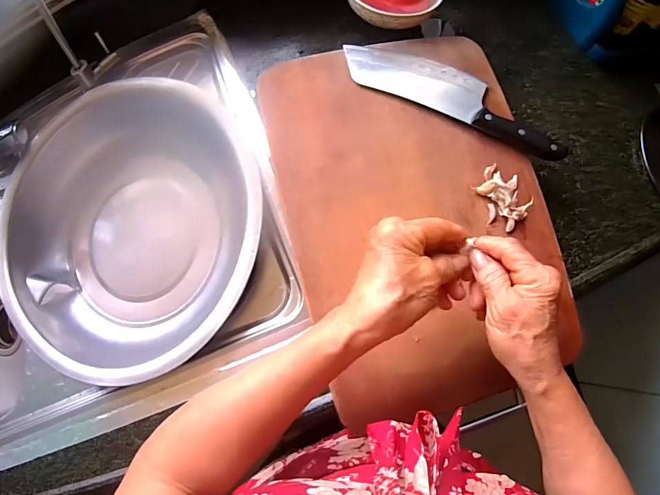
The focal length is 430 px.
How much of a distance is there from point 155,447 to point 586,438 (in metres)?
0.325

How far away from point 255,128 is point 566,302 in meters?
0.385

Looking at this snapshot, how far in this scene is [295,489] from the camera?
0.630 ft

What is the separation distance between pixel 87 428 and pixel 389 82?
50.9 centimetres

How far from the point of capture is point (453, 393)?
1.277 feet

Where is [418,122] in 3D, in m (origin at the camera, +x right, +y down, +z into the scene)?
(0.091, -0.132, 0.429)

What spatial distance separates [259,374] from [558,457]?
0.237 meters

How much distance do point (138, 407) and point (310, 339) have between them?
25.2 cm

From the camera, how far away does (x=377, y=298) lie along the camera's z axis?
27.7 cm

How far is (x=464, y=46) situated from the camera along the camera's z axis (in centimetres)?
45.6

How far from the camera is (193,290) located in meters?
0.490

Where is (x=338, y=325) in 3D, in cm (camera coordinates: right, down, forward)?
(0.5, 5.2, 28.0)

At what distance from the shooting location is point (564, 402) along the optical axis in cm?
26.7

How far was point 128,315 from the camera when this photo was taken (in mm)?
487

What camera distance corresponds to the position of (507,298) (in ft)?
0.933

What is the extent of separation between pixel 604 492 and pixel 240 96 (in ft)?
1.754

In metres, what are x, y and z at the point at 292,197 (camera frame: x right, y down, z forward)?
(-0.036, -0.048, 0.409)

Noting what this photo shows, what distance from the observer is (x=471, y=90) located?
433 millimetres
